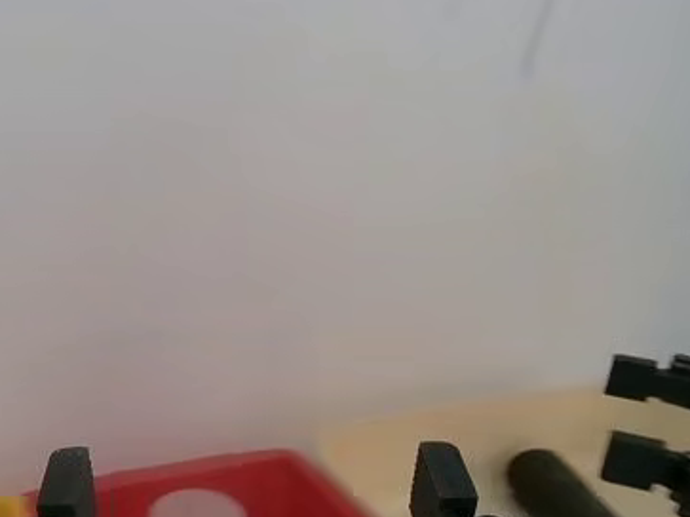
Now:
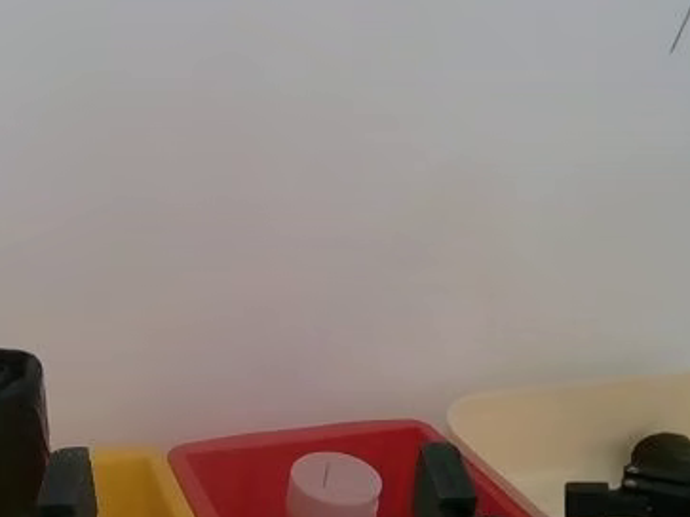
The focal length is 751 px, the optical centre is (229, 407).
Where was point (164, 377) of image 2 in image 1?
[23, 417]
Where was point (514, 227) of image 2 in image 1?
[373, 257]
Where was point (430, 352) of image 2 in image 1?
[298, 382]
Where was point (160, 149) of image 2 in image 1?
[2, 184]
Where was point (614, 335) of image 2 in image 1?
[478, 358]
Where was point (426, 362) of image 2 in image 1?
[295, 391]
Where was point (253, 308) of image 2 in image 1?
[112, 344]
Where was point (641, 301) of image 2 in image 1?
[501, 325]
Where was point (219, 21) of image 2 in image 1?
[57, 55]
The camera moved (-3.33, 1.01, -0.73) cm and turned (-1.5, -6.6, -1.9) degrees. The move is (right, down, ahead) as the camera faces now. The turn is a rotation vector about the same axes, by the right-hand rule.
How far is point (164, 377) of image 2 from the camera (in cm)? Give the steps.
In image 1: (23, 417)
Lens distortion: small
Without the rotation = (23, 417) rotated by (1.5, 6.6, 1.9) degrees = (114, 392)
Parallax in x = 114 - 164 = -50 px
Pixels from centre = 114 - 229 = -115 px
Depth = (focal length * move right - pixels from centre * move ahead) / parallax = (751 * (-3.33) - (-115) * (-0.73)) / (-50) = (-2500.83 - 83.95) / (-50) = -2584.78 / (-50) = 51.7 cm
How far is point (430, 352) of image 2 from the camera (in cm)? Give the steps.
In image 1: (298, 382)
Lens distortion: small
Without the rotation = (298, 382) rotated by (1.5, 6.6, 1.9) degrees = (388, 365)
Parallax in x = 388 - 430 = -42 px
Pixels from centre = 388 - 229 = 159 px
Depth = (focal length * move right - pixels from centre * move ahead) / parallax = (751 * (-3.33) - 159 * (-0.73)) / (-42) = (-2500.83 - (-116.07)) / (-42) = -2384.76 / (-42) = 56.8 cm
